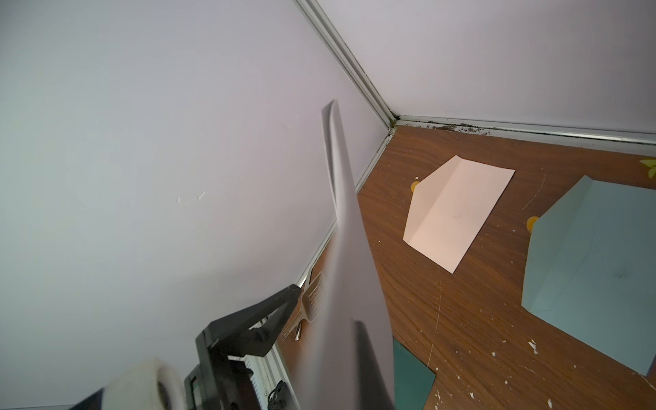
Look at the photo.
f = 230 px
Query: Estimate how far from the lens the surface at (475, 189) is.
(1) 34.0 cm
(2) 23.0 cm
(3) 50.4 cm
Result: (3)
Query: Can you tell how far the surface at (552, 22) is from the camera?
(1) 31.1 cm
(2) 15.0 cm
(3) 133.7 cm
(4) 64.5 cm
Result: (1)
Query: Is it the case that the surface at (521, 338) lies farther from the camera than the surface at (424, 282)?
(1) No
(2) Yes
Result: (1)
